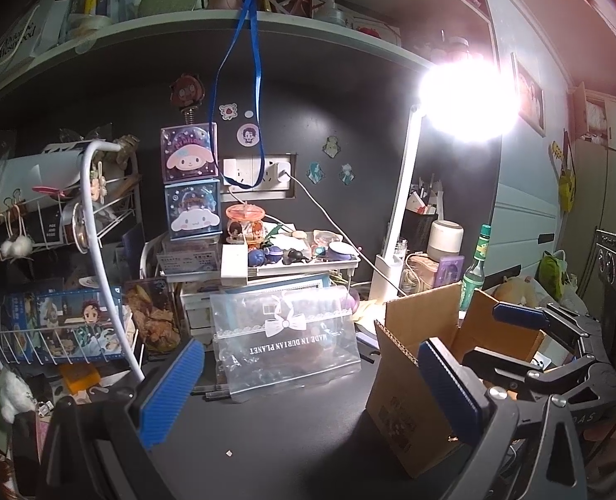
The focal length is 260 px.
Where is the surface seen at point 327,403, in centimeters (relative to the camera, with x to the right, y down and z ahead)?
(2.8, 22.3, 32.3)

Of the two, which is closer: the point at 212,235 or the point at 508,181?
the point at 212,235

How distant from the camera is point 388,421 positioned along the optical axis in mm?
251

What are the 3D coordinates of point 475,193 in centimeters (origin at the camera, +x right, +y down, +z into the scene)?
(42.3, -14.8, 53.3)

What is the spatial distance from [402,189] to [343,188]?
170mm

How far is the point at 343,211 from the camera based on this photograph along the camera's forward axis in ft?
1.994

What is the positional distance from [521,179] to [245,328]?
4.085ft

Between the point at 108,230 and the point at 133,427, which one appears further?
the point at 108,230

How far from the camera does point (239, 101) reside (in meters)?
0.442

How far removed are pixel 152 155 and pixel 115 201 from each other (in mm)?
147

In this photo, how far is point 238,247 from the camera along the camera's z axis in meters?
0.376

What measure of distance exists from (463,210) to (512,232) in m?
0.467

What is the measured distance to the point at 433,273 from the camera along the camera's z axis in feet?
1.835

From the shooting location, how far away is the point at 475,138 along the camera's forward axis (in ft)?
1.637

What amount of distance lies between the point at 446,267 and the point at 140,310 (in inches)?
25.42

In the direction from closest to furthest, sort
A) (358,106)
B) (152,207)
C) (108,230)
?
(108,230)
(152,207)
(358,106)

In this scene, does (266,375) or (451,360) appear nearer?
(451,360)

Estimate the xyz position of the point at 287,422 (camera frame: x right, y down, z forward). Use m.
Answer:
(-0.029, 0.232, 0.288)

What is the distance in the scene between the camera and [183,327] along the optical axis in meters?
0.378

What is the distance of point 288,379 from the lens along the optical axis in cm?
35.0

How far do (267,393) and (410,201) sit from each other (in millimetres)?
571

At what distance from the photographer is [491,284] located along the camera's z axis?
2.564 ft

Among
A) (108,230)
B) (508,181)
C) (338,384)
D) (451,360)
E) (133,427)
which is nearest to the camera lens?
(133,427)
